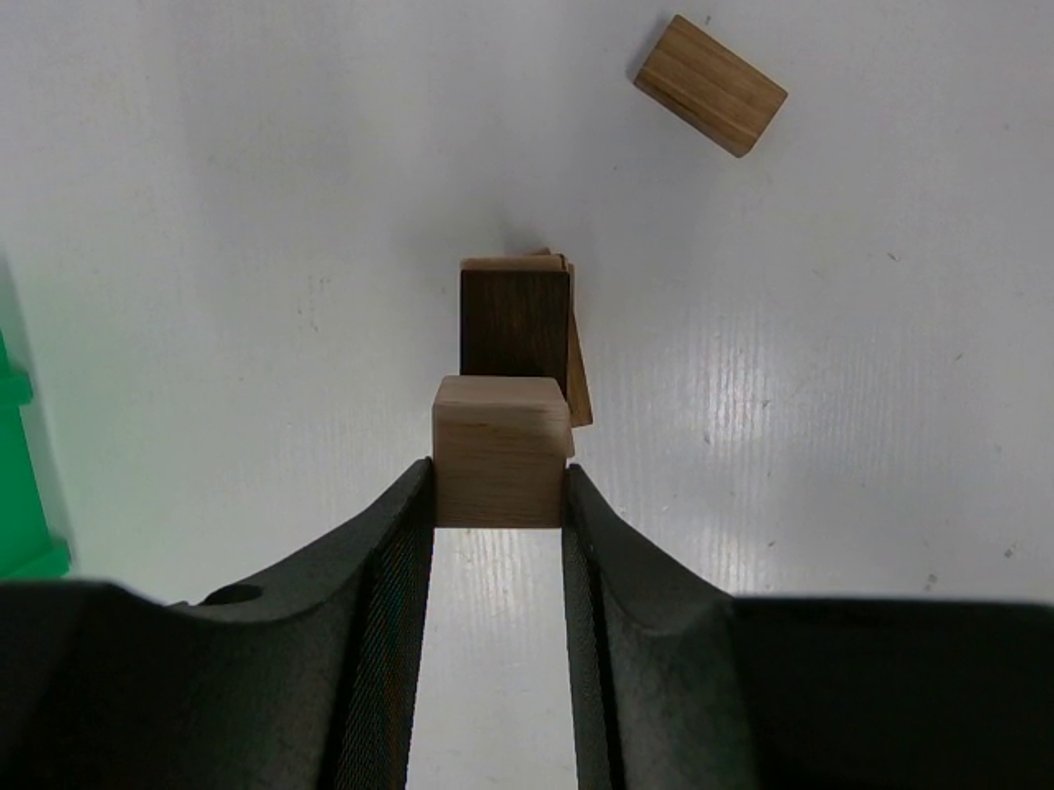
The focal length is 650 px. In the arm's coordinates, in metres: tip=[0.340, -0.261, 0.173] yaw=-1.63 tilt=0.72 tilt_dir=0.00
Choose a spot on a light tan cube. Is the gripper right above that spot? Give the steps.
Light tan cube: pixel (501, 445)
Going straight down, the gripper lands at: (499, 475)
Gap right in the picture ≈ 0.001 m
Gap up in the picture ≈ 0.008 m
Picture right, in the arm's axes = (cos(yaw), sin(yaw)) = (cos(-1.63), sin(-1.63)) = (-0.059, -0.998)
Picture up, in the arm's axes = (-sin(yaw), cos(yaw)) = (0.998, -0.059)
Move = gap right × picture right + gap up × picture up = 0.001 × (-0.059, -0.998) + 0.008 × (0.998, -0.059) = (0.008, -0.001) m
New position = tip + move = (0.340, -0.261) + (0.008, -0.001) = (0.348, -0.262) m
Distance to move = √(0.008² + (-0.001)²) = 0.008 m
Lined up (within 0.02 m)? 0.008 < 0.02, so yes
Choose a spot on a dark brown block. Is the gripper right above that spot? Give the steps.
Dark brown block: pixel (514, 323)
Going straight down, the gripper lands at: (499, 475)
Gap right in the picture ≈ 0.000 m
Gap up in the picture ≈ 0.034 m
Picture right, in the arm's axes = (cos(yaw), sin(yaw)) = (cos(-1.63), sin(-1.63)) = (-0.059, -0.998)
Picture up, in the arm's axes = (-sin(yaw), cos(yaw)) = (0.998, -0.059)
Move = gap right × picture right + gap up × picture up = 0.000 × (-0.059, -0.998) + 0.034 × (0.998, -0.059) = (0.034, -0.002) m
New position = tip + move = (0.340, -0.261) + (0.034, -0.002) = (0.374, -0.263) m
Distance to move = √(0.034² + (-0.002)²) = 0.034 m
Lined up (within 0.02 m)? 0.034 ≥ 0.02, so no
